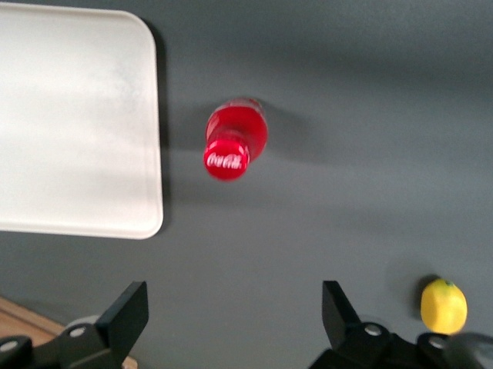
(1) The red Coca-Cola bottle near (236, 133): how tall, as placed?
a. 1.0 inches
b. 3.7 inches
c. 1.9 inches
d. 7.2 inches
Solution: d. 7.2 inches
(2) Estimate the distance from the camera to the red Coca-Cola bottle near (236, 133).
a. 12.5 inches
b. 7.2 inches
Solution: b. 7.2 inches
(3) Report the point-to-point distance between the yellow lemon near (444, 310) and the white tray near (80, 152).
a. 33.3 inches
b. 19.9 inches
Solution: b. 19.9 inches
